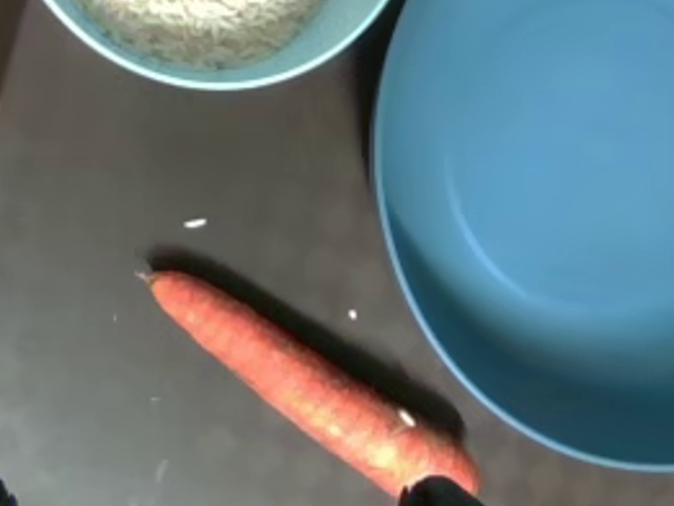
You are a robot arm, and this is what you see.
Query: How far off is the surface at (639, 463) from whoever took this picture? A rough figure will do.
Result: 28 centimeters.
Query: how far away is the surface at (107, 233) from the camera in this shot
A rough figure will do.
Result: 27 centimeters.
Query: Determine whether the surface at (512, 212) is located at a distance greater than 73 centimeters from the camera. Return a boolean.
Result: False
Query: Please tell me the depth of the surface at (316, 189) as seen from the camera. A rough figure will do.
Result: 29 centimeters.
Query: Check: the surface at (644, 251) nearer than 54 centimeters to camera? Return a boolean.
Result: True
